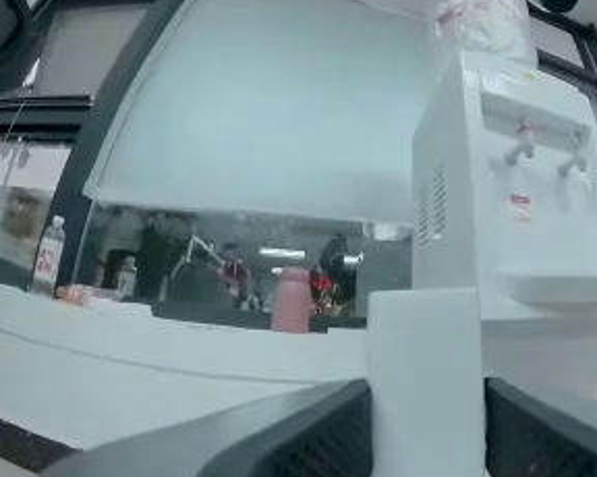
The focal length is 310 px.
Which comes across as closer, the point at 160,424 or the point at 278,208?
the point at 160,424

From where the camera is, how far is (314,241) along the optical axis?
3.529ft

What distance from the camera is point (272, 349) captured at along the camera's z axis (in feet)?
2.028

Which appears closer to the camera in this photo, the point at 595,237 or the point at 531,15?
the point at 595,237

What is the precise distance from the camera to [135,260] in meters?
1.139

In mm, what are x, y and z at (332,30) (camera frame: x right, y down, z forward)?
(100, -992, 1350)

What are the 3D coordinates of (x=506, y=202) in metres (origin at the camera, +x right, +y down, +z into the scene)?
(0.285, -0.052, 0.366)

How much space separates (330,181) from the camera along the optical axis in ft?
3.678

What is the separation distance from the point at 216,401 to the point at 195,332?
0.136m

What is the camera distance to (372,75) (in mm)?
1261

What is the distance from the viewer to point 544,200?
366 millimetres

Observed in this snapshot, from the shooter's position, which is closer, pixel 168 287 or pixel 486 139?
pixel 486 139

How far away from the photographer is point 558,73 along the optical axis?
1.208 meters

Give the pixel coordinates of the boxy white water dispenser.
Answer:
(513, 191)

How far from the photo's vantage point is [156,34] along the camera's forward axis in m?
1.295

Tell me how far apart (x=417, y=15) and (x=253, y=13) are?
2.811 feet

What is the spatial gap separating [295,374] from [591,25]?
2868 millimetres

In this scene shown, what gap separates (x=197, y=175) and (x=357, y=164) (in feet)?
1.879
